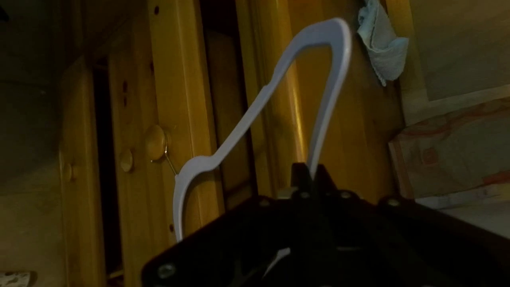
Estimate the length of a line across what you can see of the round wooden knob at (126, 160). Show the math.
True size ~ 4.5 cm
Opposite edges: (126, 148), (126, 172)
Size in the image = 172 - 148 = 24 px
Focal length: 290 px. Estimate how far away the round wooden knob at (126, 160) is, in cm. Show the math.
Distance from the camera = focal length * true size / size in the image = 290 * 4.5 / 24 = 54.4 cm
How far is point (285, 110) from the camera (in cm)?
29.0
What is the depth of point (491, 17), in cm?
50.0
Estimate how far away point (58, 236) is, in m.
0.855
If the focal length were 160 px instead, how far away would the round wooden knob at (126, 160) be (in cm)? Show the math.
Distance from the camera = focal length * true size / size in the image = 160 * 4.5 / 24 = 30.0 cm
